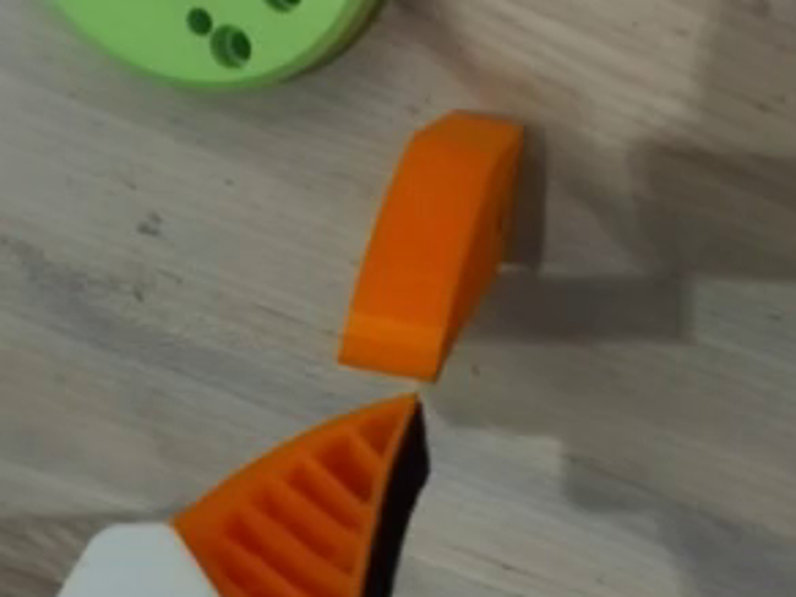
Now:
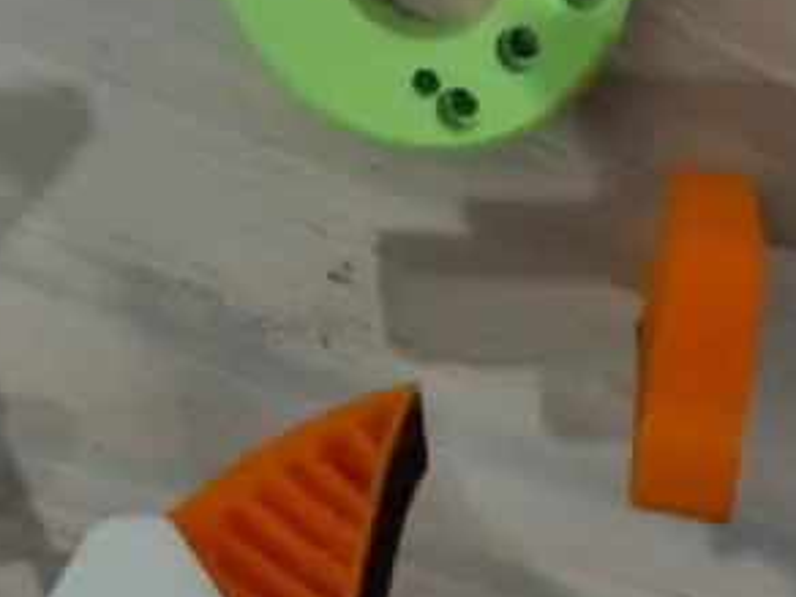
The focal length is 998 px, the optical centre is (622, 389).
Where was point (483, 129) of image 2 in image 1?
[256, 65]
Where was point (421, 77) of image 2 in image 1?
[194, 16]
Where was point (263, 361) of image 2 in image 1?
[79, 317]
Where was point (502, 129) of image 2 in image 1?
[274, 65]
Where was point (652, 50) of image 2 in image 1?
[416, 0]
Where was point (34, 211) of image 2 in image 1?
out of view
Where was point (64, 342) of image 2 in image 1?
out of view
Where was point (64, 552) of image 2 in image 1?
out of view
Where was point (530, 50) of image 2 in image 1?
out of view
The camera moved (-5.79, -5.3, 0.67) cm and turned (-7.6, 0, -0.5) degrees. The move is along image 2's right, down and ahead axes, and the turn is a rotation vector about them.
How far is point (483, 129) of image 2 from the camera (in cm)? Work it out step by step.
In image 1: (256, 65)
Lens distortion: small
Without the rotation = (256, 65) rotated by (7.6, 0, 0.5) degrees = (240, -92)
Shift in x = 240 − 483 = -243 px
Pixels from centre = 240 − 622 = -382 px
Depth = (focal length × move right − pixels from centre × move ahead) ÷ shift = (998 × (-5.79) − (-382) × 0.67) ÷ (-243) = (-5778.42 − (-255.94)) ÷ (-243) = -5522.48 ÷ (-243) = 22.7 cm
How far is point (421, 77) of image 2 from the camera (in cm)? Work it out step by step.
In image 1: (194, 16)
Lens distortion: small
Without the rotation = (194, 16) rotated by (7.6, 0, 0.5) degrees = (172, -148)
Shift in x = 172 − 421 = -249 px
Pixels from centre = 172 − 622 = -450 px
Depth = (focal length × move right − pixels from centre × move ahead) ÷ shift = (998 × (-5.79) − (-450) × 0.67) ÷ (-249) = (-5778.42 − (-301.5)) ÷ (-249) = -5476.92 ÷ (-249) = 22.0 cm
